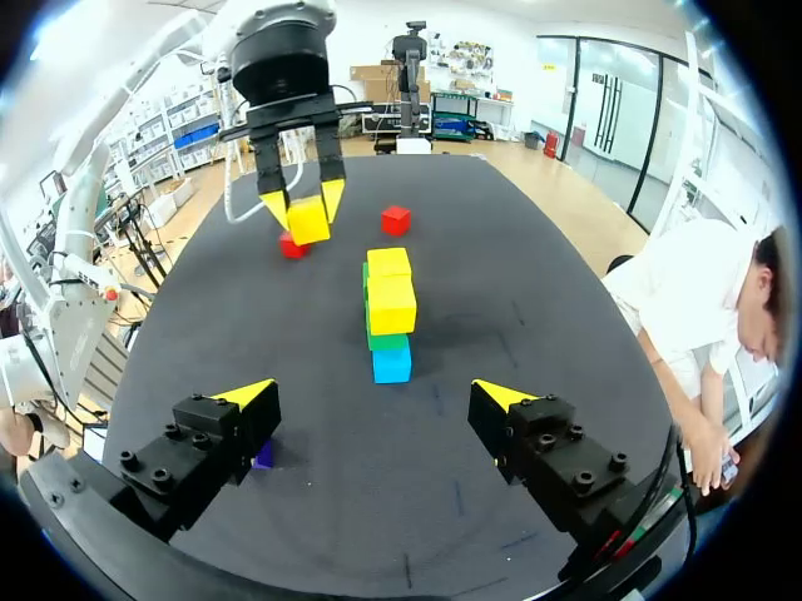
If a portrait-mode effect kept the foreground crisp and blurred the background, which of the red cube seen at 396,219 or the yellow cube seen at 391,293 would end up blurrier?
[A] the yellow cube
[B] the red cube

[B]

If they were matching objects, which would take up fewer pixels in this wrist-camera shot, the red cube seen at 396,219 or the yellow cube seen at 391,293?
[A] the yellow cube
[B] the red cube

[B]

